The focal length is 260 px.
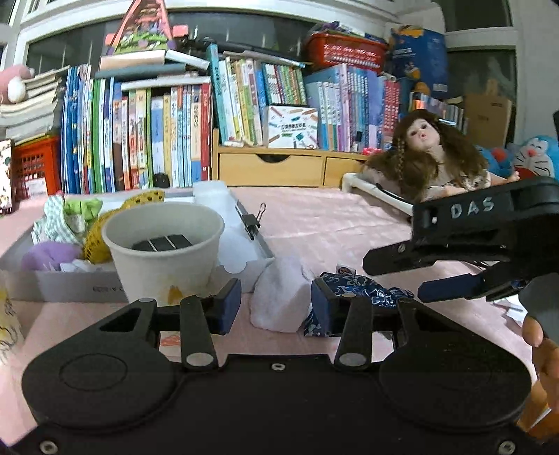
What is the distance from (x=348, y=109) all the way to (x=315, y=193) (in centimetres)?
23.7

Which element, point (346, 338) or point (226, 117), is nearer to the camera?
point (346, 338)

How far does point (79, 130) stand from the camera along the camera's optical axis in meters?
0.410

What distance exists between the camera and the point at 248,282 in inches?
8.71

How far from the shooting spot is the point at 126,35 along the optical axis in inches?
17.04

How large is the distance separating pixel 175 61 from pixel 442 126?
22.03 inches

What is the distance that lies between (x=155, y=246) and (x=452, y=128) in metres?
0.507

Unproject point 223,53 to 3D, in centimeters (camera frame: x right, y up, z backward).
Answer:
(-12.7, 38.8, -50.9)

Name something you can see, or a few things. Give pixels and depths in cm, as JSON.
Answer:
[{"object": "pink tablecloth", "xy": [314, 224], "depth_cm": 38.6}]

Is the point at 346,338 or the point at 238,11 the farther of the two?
the point at 238,11

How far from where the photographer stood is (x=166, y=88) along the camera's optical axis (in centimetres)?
47.7

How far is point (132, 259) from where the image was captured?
113mm

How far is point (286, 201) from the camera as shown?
0.480m

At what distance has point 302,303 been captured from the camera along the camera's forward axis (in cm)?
17.6

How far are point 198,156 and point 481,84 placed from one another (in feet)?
2.769

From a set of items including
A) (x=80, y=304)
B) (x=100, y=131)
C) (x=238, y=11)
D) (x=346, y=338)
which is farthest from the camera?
(x=238, y=11)

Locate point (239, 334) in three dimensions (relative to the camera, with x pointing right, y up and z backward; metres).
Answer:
(-0.029, -0.085, -0.180)

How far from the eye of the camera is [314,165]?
1.903 ft
